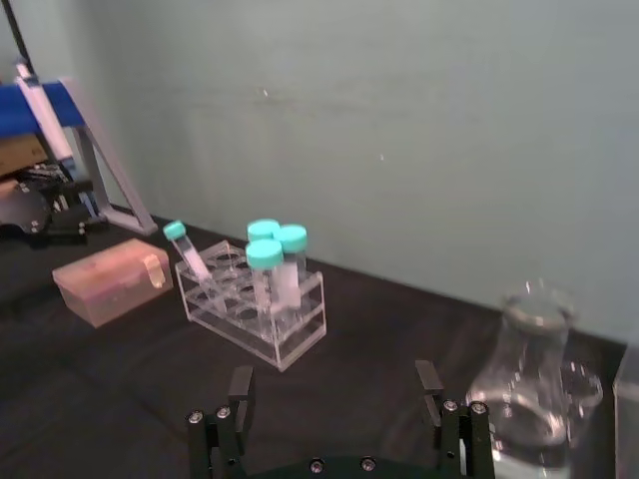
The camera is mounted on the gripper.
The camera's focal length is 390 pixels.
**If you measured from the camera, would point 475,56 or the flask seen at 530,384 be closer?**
The flask seen at 530,384.

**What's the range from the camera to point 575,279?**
0.748 meters.

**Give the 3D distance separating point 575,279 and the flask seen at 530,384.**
0.621 meters.

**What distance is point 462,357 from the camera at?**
0.394 meters.

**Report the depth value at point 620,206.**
0.650 meters.

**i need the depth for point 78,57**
1.348 meters.

